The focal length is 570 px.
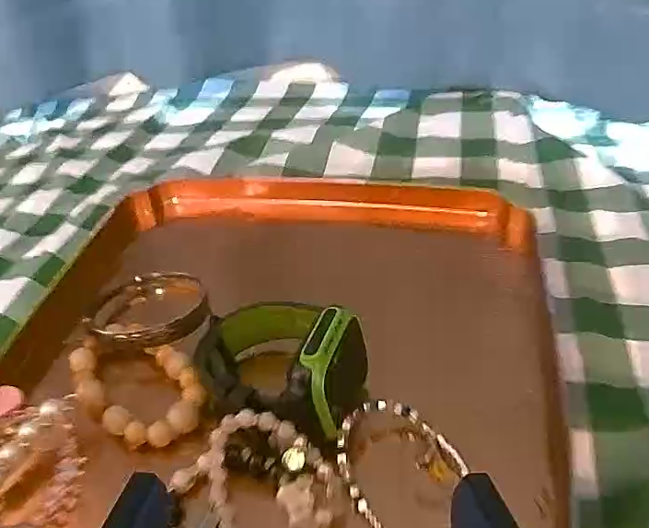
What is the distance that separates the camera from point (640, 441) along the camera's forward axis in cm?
18.4

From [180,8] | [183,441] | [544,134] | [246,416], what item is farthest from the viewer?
[180,8]

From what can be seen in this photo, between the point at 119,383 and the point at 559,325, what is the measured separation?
20.1 centimetres

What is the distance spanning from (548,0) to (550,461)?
33.8 cm

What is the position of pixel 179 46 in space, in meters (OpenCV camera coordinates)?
(-0.135, -0.209, 0.498)

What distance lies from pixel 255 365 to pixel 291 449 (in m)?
0.051

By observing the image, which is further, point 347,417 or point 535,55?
point 535,55

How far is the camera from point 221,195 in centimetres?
35.7

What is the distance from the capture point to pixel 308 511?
171 millimetres

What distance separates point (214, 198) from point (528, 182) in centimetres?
20.5

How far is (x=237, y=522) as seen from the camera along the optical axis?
0.578 feet

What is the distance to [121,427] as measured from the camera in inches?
8.21

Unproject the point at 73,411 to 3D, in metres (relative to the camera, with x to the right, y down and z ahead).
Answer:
(-0.109, 0.061, 0.221)

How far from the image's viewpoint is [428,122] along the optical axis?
42.4cm

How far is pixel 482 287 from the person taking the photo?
0.275 metres

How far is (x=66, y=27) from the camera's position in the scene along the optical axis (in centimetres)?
53.6

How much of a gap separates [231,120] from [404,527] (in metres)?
0.405

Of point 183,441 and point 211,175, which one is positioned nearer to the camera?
point 183,441

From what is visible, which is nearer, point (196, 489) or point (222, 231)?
point (196, 489)

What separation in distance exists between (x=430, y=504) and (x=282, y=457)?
0.177ft

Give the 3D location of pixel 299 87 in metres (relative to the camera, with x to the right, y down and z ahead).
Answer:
(-0.023, -0.174, 0.538)

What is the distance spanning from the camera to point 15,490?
189 millimetres

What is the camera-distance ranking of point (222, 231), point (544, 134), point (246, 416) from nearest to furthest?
1. point (246, 416)
2. point (222, 231)
3. point (544, 134)
